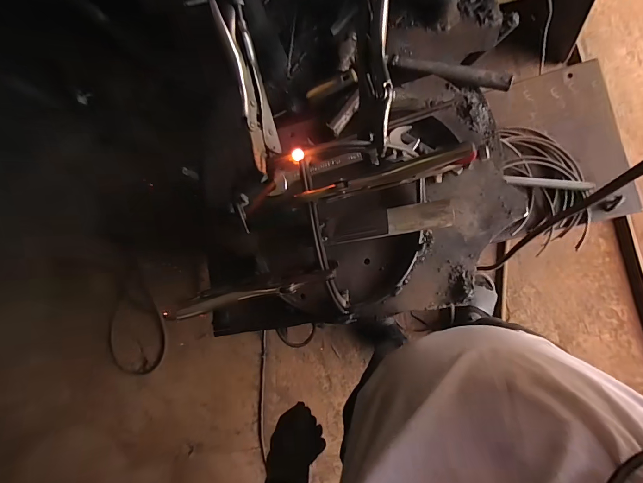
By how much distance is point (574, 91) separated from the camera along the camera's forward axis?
0.685 m

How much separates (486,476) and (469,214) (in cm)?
29.5

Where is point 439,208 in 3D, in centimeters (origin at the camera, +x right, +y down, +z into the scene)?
(13.3, -3.7, 39.0)

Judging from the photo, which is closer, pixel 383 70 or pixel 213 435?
pixel 383 70

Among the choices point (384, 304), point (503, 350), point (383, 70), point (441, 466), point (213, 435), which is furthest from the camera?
point (213, 435)

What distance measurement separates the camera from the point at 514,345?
31.3cm

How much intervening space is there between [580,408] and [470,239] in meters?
0.225

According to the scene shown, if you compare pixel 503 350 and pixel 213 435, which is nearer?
pixel 503 350

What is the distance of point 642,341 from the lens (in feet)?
3.439

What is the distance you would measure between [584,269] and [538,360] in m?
1.051

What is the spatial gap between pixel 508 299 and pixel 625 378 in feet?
1.304

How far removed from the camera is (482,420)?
0.800 feet

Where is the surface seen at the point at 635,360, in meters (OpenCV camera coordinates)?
(0.959, 0.364, 1.054)

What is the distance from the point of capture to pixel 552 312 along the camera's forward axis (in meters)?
1.118

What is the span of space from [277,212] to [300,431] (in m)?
0.355

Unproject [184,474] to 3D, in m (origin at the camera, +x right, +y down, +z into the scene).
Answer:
(-0.495, 0.838, 1.240)

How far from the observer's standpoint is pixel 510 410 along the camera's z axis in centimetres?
24.3

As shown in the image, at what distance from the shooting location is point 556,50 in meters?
1.110

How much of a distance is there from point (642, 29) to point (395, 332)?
1.267m

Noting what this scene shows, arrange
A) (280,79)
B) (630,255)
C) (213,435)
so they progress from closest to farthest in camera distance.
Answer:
(280,79), (630,255), (213,435)

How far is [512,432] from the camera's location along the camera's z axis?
231mm

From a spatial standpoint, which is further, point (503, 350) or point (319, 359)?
point (319, 359)

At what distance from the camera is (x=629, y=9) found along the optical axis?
1.122 m
